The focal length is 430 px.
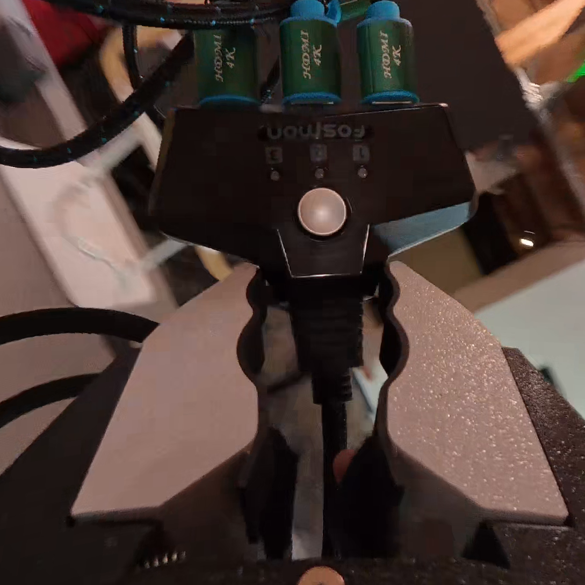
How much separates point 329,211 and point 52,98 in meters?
0.722

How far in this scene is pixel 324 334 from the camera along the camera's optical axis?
129 millimetres

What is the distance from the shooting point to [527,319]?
4.352m

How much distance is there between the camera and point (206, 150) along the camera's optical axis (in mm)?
132

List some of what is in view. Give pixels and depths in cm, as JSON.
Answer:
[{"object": "black HDMI switch", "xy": [315, 166], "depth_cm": 12.9}]

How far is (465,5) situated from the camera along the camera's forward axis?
544 millimetres

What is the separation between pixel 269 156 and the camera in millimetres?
130

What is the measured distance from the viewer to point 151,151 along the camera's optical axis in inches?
20.09

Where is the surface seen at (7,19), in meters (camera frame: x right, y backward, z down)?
(-0.342, -0.563, -0.333)

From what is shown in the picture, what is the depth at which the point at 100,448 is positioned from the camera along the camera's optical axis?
0.242ft

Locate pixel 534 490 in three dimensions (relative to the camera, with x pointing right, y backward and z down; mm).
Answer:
(37, -63, 30)

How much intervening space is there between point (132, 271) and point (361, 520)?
56.8cm

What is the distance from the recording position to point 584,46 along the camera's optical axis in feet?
9.569

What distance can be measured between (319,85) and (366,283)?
0.062m
